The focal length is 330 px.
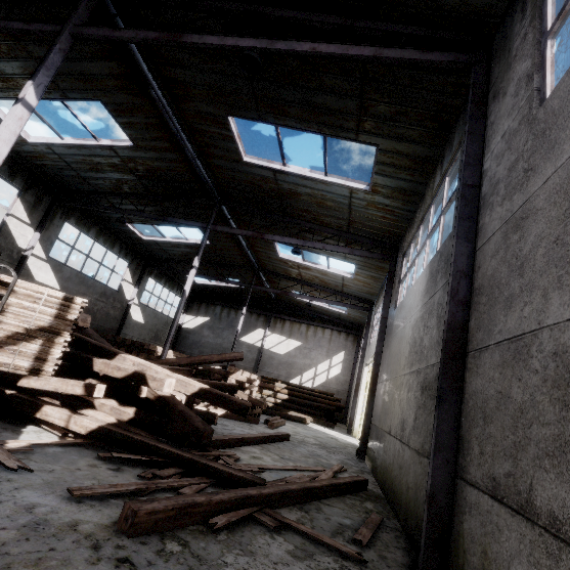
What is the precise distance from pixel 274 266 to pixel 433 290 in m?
15.3

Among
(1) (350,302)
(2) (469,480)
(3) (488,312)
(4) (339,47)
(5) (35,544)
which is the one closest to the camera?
(5) (35,544)

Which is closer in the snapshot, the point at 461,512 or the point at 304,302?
the point at 461,512

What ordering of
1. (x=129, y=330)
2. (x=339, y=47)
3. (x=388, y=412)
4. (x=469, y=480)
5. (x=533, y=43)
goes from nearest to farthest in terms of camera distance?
(x=469, y=480) < (x=533, y=43) < (x=339, y=47) < (x=388, y=412) < (x=129, y=330)

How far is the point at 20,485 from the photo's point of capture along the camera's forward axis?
142 inches

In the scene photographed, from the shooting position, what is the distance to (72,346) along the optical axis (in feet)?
23.3

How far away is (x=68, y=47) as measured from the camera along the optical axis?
6.87 metres

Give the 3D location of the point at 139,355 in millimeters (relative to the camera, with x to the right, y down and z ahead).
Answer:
(-6502, 3184, 14960)

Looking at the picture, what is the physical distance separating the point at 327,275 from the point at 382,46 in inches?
545

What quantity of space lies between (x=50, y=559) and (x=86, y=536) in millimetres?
415

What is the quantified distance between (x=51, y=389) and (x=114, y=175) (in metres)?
11.0

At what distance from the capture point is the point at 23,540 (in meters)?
2.70

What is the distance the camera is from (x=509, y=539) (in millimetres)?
2305

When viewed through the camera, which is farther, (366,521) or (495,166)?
(366,521)

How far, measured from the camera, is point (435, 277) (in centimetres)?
603

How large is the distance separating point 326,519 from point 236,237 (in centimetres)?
1471

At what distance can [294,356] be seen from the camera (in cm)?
2773

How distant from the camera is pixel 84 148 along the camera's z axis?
1286cm

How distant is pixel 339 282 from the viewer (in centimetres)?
1940

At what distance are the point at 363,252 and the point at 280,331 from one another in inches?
665

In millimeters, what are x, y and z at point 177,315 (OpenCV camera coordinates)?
(-4210, 1219, 13075)

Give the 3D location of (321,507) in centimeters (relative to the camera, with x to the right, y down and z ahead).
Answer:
(59, 354, 515)

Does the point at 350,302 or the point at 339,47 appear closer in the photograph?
the point at 339,47
